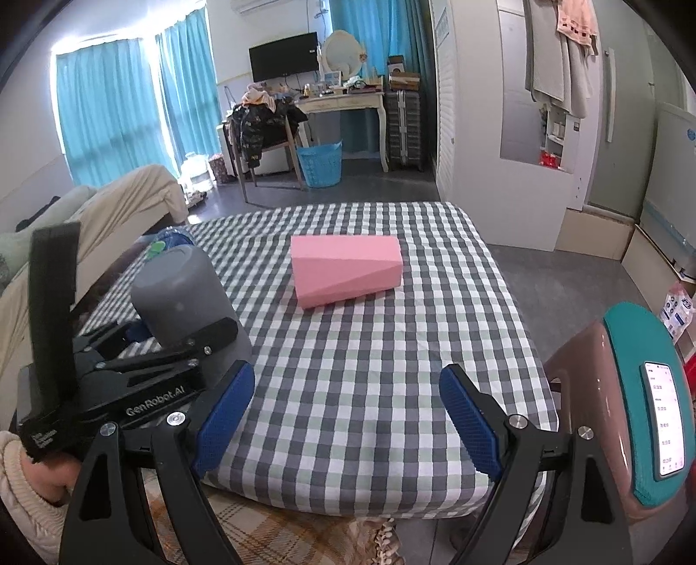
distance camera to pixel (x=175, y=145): 268.6 cm
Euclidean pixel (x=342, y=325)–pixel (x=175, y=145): 395.3 cm
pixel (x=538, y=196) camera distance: 93.7 cm
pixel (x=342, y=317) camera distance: 24.5 cm
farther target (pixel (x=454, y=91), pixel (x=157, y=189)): Pixel (x=157, y=189)
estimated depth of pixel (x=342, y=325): 23.7 cm
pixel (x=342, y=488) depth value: 13.3 cm
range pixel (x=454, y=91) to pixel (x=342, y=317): 104.2 cm
